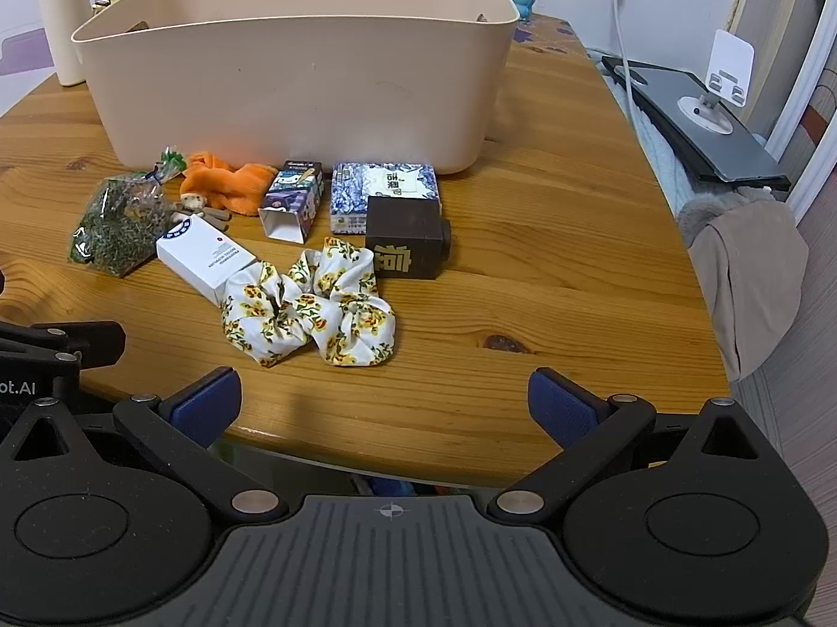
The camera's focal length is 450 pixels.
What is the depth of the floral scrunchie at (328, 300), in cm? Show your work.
True size: about 8.0 cm
Opposite edges: (221, 302), (385, 301)
Size in pixels = sqrt((385 - 221)^2 + (302 - 301)^2) = 164 px
Distance from the camera = focal length * true size / size in pixels = 450 * 8.0 / 164 = 22.0 cm
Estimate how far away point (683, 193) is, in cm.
48.4
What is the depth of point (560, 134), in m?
0.369
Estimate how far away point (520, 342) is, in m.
0.222
